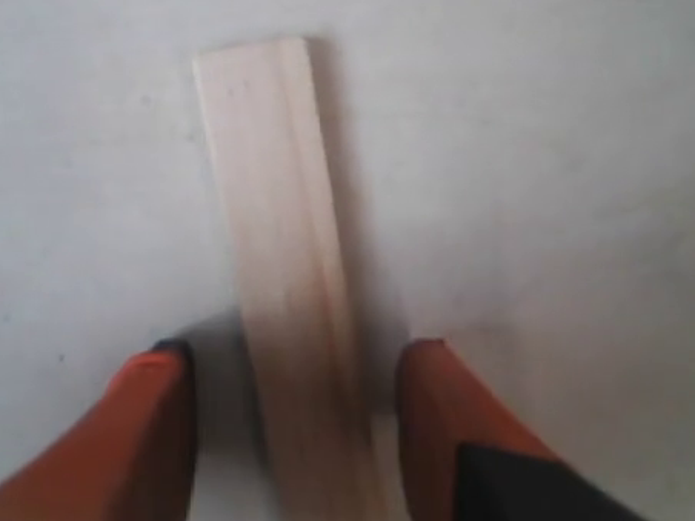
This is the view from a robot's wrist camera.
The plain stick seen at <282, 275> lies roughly 0.020 meters from the fingertips.
